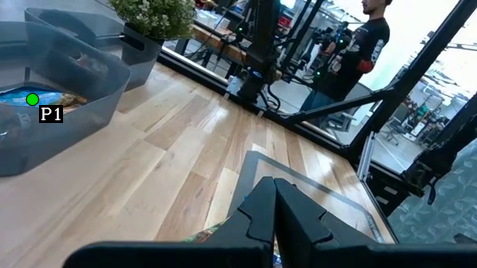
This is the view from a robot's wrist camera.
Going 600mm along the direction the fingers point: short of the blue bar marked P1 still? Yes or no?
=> No.
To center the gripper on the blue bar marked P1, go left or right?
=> left
